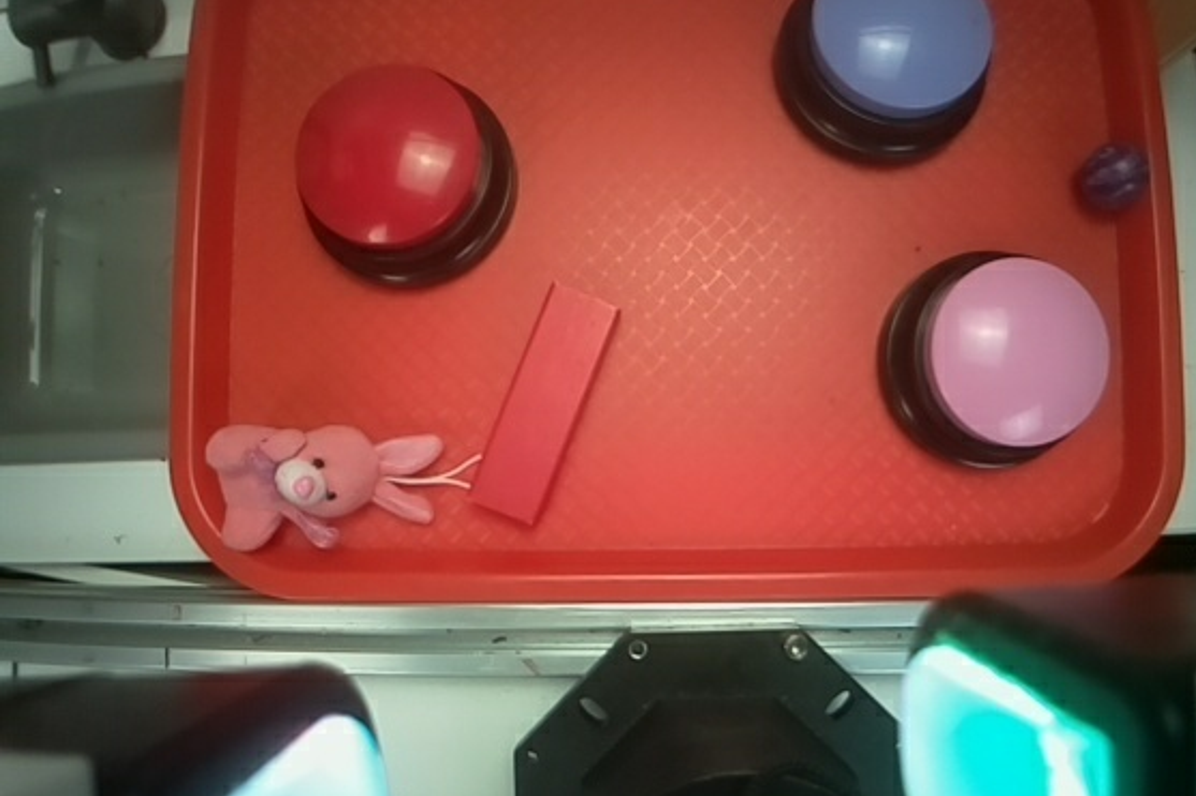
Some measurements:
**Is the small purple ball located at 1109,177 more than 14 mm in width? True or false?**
true

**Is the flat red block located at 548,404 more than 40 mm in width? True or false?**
false

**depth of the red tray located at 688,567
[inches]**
around 10.9 in

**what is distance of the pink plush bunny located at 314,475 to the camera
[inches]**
around 9.9 in

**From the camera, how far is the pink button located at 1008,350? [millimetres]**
around 257 mm

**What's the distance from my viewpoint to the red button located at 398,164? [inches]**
around 9.9 in

